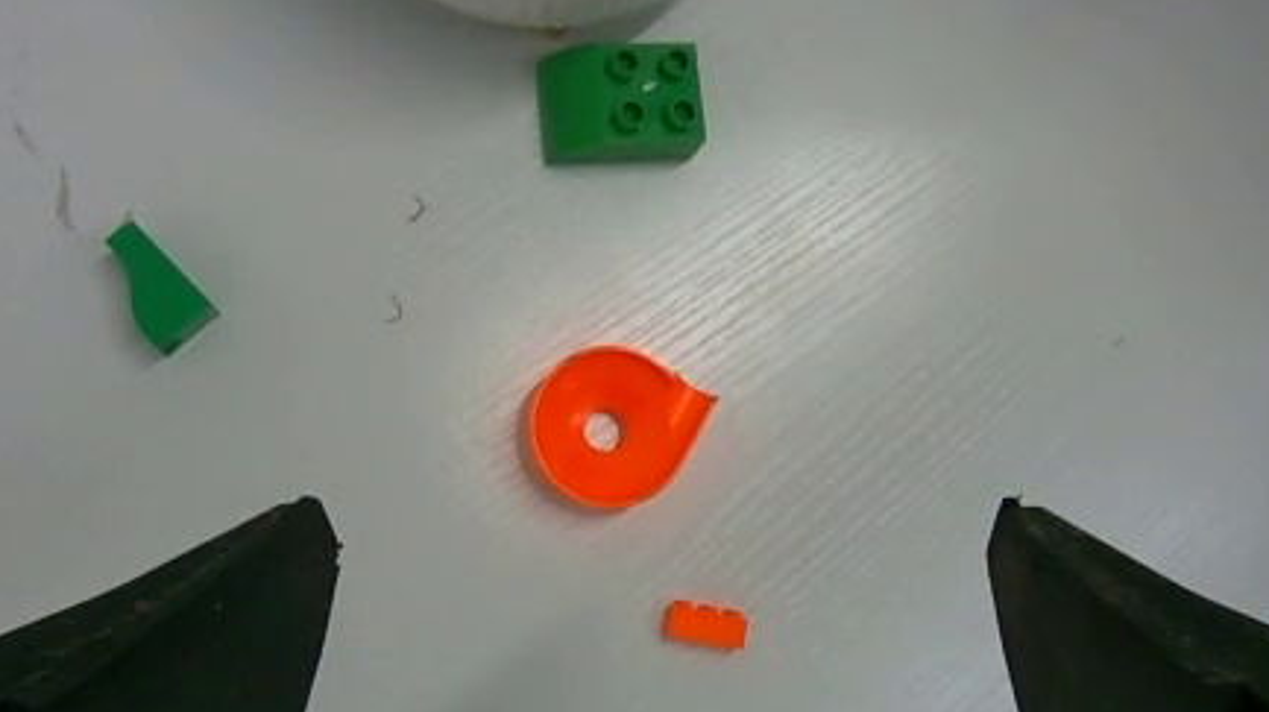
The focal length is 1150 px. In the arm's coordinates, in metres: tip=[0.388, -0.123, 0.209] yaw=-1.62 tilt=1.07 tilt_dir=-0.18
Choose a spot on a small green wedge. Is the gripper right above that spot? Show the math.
Small green wedge: at (159, 288)
Where the gripper would land: (535, 574)
Offset right in the image ≈ -0.105 m
Offset up in the image ≈ 0.076 m
Image right, in the arm's axes = (cos(yaw), sin(yaw)) = (cos(-1.62), sin(-1.62)) = (-0.049, -0.999)
Image up, in the arm's axes = (-sin(yaw), cos(yaw)) = (0.999, -0.049)
Move = offset right × image right + offset up × image up = -0.105 × (-0.049, -0.999) + 0.076 × (0.999, -0.049) = (0.081, 0.101) m
New position = tip + move = (0.388, -0.123) + (0.081, 0.101) = (0.469, -0.022) m
Length of the move = √(0.081² + 0.101²) = 0.129 m
Lined up (within 0.02 m)? 0.129 ≥ 0.02, so no
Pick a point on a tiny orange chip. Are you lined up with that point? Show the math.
Tiny orange chip: at (704, 625)
Where the gripper would land: (535, 574)
Offset right in the image ≈ 0.051 m
Offset up in the image ≈ -0.016 m
Image right, in the arm's axes = (cos(yaw), sin(yaw)) = (cos(-1.62), sin(-1.62)) = (-0.049, -0.999)
Image up, in the arm's axes = (-sin(yaw), cos(yaw)) = (0.999, -0.049)
Move = offset right × image right + offset up × image up = 0.051 × (-0.049, -0.999) + (-0.016) × (0.999, -0.049) = (-0.018, -0.050) m
New position = tip + move = (0.388, -0.123) + (-0.018, -0.050) = (0.370, -0.173) m
Length of the move = √((-0.018)² + (-0.050)²) = 0.053 m
Lined up (within 0.02 m)? 0.053 ≥ 0.02, so no
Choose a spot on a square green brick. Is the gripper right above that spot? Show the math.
Square green brick: at (625, 98)
Where the gripper would land: (535, 574)
Offset right in the image ≈ 0.022 m
Offset up in the image ≈ 0.140 m
Image right, in the arm's axes = (cos(yaw), sin(yaw)) = (cos(-1.62), sin(-1.62)) = (-0.049, -0.999)
Image up, in the arm's axes = (-sin(yaw), cos(yaw)) = (0.999, -0.049)
Move = offset right × image right + offset up × image up = 0.022 × (-0.049, -0.999) + 0.140 × (0.999, -0.049) = (0.139, -0.029) m
New position = tip + move = (0.388, -0.123) + (0.139, -0.029) = (0.527, -0.152) m
Length of the move = √(0.139² + (-0.029)²) = 0.142 m
Lined up (within 0.02 m)? 0.142 ≥ 0.02, so no
